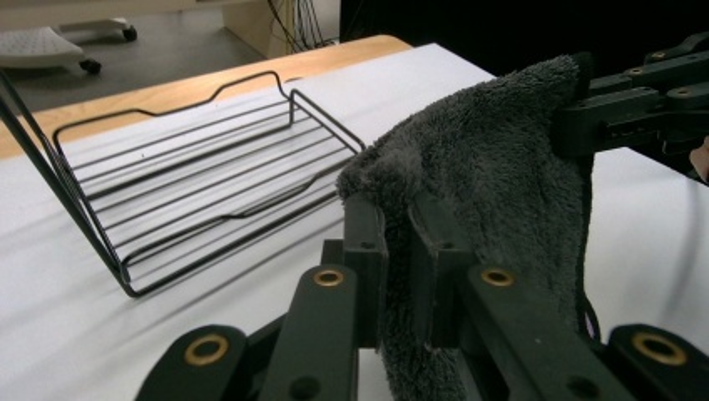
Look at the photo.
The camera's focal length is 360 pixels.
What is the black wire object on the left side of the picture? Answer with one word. Rack
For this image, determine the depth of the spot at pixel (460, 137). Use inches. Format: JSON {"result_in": 4.7}
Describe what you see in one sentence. Two black robot grippers hold a dark grey fuzzy towel over a white-topped table, next to a black wire rack.
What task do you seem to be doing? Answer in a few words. Handling a towel with two grippers
